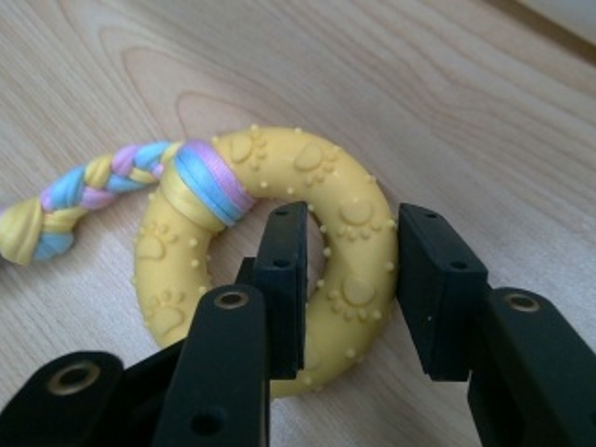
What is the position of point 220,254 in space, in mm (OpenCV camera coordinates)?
(-23, 9, 123)

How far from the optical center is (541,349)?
0.187 ft

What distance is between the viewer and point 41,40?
15.5 cm

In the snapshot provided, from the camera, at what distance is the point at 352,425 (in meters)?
0.106

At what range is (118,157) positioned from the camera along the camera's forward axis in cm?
12.3

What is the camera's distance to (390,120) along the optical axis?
0.127m

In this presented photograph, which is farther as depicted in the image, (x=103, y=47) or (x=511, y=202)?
(x=103, y=47)

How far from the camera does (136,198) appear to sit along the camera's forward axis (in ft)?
0.433

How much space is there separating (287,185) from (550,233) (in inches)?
3.05

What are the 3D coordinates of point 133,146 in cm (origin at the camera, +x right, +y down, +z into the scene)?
(-5.0, -2.4, 12.6)

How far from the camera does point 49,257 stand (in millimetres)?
130

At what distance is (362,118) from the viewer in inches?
5.07

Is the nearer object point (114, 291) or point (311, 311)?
point (311, 311)

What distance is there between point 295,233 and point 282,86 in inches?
2.79

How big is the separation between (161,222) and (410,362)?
77 mm

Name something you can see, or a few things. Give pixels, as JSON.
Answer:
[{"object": "yellow ring toy", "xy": [345, 200]}]

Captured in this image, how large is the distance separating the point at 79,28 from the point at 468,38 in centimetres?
14.0

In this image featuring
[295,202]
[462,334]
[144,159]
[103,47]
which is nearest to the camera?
[462,334]
